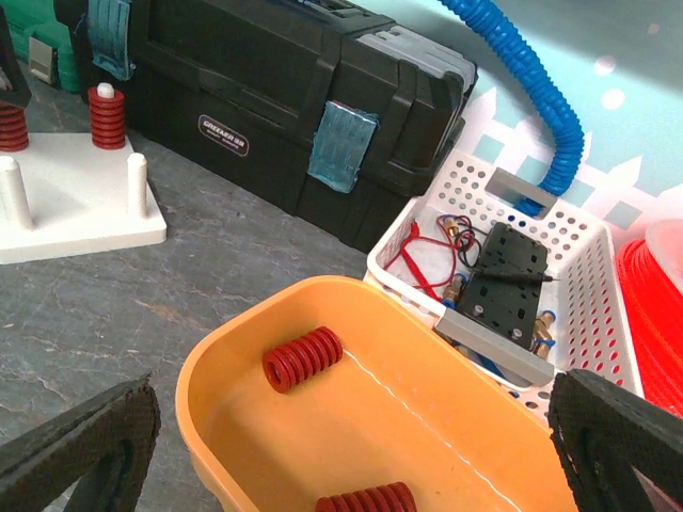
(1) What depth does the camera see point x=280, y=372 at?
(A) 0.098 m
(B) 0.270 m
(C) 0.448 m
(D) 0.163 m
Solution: B
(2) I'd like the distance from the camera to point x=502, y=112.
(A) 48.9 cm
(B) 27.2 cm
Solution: A
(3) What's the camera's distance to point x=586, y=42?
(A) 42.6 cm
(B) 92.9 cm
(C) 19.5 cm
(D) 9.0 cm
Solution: A
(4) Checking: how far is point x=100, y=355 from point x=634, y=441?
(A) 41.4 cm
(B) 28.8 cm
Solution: B
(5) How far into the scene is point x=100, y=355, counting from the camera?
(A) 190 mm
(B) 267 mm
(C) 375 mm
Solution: B
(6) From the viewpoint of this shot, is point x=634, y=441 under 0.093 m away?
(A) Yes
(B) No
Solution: A
